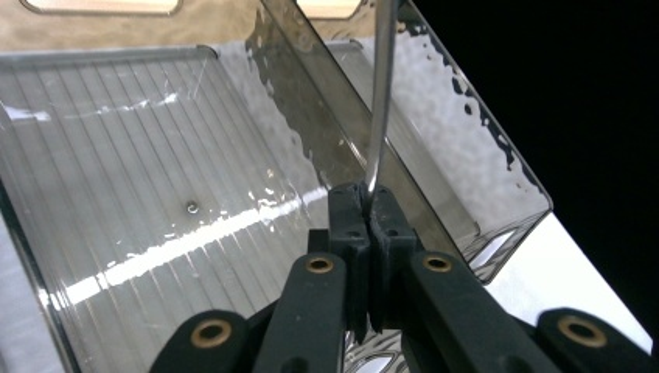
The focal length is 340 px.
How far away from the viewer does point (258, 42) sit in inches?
10.17

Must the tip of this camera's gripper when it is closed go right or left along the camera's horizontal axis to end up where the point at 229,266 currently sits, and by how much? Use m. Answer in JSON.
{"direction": "left", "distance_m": 0.071}

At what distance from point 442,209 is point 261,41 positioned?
227mm

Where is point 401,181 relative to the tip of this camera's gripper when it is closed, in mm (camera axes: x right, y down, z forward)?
(36, -11, 99)

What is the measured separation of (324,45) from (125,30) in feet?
0.44

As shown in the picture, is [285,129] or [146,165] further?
[285,129]

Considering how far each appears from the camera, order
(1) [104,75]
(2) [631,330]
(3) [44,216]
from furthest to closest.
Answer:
(2) [631,330] → (1) [104,75] → (3) [44,216]

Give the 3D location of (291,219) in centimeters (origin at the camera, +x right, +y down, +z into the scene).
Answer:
(-2.7, 2.4, 24.4)

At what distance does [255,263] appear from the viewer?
216 millimetres

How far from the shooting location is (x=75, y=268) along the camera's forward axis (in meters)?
0.17

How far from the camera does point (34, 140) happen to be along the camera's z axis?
0.18 metres

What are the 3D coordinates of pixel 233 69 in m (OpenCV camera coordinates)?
(-0.079, -0.098, 0.279)

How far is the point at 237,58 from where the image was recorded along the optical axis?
0.28m

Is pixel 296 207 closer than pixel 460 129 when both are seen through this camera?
Yes

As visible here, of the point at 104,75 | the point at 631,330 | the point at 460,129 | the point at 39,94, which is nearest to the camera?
the point at 39,94

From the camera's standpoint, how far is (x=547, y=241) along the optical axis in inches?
15.97

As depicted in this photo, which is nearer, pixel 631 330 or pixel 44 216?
pixel 44 216

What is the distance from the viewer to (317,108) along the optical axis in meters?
0.22

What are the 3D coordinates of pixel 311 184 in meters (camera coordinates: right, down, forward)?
(-0.013, -0.002, 0.254)

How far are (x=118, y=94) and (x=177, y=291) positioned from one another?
136 mm

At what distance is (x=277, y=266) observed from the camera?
0.731 feet

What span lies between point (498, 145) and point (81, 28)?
1.099 feet

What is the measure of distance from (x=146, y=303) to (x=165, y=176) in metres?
0.08

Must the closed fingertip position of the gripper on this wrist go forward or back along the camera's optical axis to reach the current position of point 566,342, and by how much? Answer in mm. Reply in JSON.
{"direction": "back", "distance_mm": 62}

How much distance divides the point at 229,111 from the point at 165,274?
0.13 metres

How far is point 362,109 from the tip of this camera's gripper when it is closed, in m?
0.12

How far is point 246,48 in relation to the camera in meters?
0.28
